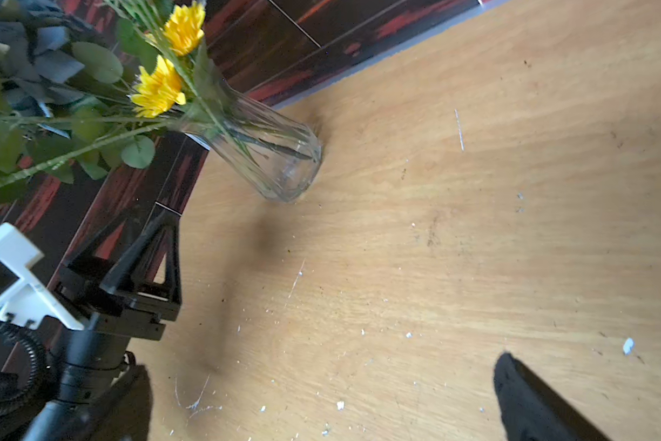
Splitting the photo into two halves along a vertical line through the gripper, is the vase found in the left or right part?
left
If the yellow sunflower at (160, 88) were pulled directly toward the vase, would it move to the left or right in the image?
right
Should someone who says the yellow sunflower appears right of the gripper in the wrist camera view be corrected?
yes
